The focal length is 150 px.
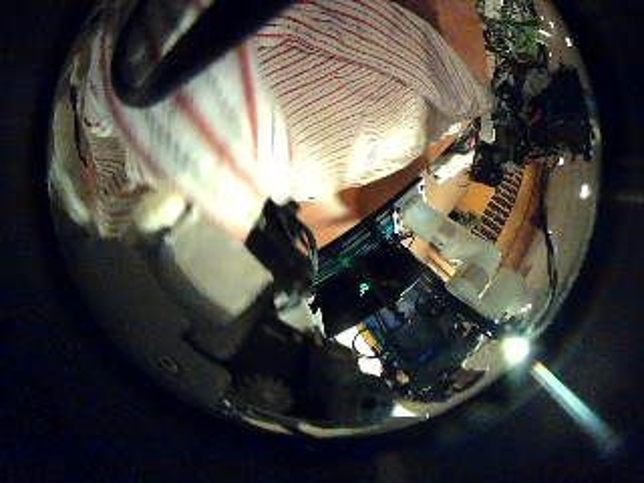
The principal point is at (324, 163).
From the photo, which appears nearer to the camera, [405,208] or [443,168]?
[405,208]

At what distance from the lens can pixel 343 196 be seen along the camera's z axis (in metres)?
0.215

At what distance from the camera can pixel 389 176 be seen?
0.243 m

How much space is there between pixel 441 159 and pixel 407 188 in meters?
0.435

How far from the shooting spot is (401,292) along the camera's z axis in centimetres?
31.6

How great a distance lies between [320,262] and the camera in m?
0.357

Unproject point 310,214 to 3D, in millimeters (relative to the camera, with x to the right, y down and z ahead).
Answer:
(-18, 70, 202)

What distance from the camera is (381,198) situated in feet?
0.845

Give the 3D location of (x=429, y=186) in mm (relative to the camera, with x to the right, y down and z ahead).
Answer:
(1589, 351, 1998)

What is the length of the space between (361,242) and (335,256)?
8.4 centimetres

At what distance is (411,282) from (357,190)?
390 mm

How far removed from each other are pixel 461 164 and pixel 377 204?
0.707m

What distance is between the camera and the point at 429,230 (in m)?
0.331

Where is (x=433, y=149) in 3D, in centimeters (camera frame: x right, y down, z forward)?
(23.2, -2.8, 28.0)

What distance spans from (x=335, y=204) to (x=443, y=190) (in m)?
3.121

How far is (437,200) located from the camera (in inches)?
94.04

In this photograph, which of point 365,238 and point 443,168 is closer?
point 365,238

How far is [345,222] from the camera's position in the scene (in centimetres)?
24.0

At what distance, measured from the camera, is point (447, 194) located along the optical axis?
2572 mm

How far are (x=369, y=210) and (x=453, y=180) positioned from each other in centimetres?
337.0
